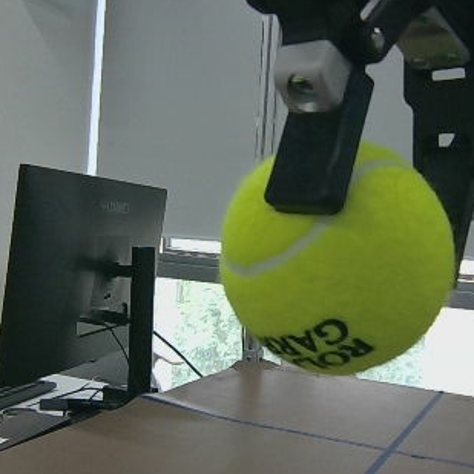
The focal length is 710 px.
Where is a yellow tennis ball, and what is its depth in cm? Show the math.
Pixel: (338, 292)
Edge pixels: (223, 282), (451, 241)
Apparent size = √((451 - 223)² + (282 - 241)²) = 232 px
Physical size ≈ 6.2 cm
Depth = focal length · physical size / apparent size = 710 · 6.2 / 232 = 19.0 cm
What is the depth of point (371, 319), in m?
0.18
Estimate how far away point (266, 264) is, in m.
0.18
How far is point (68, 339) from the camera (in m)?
1.12
